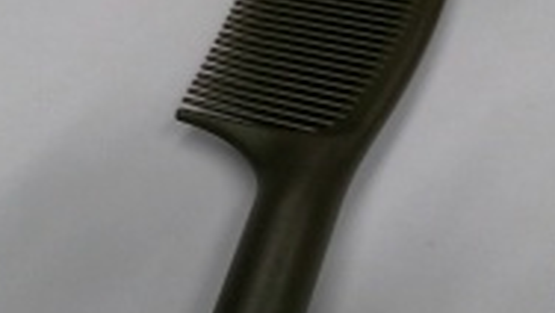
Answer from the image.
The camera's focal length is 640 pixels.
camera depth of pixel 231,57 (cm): 16
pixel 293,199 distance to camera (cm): 14
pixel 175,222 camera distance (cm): 15
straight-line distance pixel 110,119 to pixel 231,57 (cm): 3
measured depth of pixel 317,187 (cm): 14
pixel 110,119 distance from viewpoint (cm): 16
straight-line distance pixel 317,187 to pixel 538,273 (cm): 5
